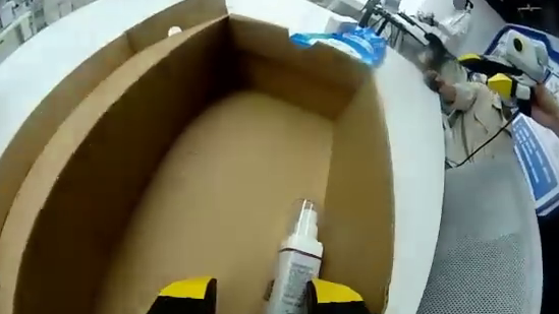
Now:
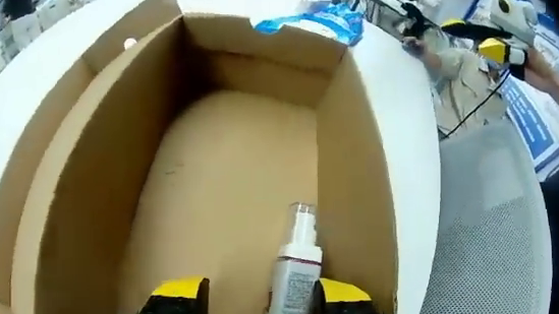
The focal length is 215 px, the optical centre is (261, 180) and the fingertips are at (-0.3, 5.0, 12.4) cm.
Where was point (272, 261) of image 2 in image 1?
[276, 253]
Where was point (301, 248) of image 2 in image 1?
[304, 241]
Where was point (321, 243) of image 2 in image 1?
[322, 239]
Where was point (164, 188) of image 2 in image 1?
[179, 174]
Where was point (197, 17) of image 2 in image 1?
[241, 20]
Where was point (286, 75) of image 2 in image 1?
[312, 86]
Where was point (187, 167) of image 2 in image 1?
[206, 157]
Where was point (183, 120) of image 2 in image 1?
[210, 112]
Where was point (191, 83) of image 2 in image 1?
[224, 79]
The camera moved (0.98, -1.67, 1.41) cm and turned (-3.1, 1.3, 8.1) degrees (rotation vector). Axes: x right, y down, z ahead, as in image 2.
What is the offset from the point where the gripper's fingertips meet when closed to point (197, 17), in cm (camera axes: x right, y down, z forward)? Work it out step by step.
In image 1: (241, 20)
Lens distortion: too large to triangulate
Estimated depth ≈ 14.0 cm
Right of the camera ≈ -5.6 cm
Down from the camera ≈ -14.1 cm
From the fingertips = (right, down, depth) - fingertips = (-5.6, -14.1, 14.0) - (-0.3, 5.0, 12.4) = (-5.3, -19.1, 1.6) cm
Is that point where the fingertips would close? no
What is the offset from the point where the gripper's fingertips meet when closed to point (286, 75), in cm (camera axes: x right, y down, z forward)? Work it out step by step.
In image 1: (312, 86)
Lens distortion: small
With the camera's turn undone = (312, 86) rotated by (3.1, -1.3, -8.1) degrees = (293, 66)
Disparity in y = 66 - 75 = -9 px, too small to triangulate
Estimated depth ≈ 19.2 cm
Right of the camera ≈ 2.4 cm
Down from the camera ≈ -10.3 cm
From the fingertips = (right, down, depth) - fingertips = (2.4, -10.3, 19.2) - (-0.3, 5.0, 12.4) = (2.7, -15.3, 6.8) cm
Is that point where the fingertips would close? no
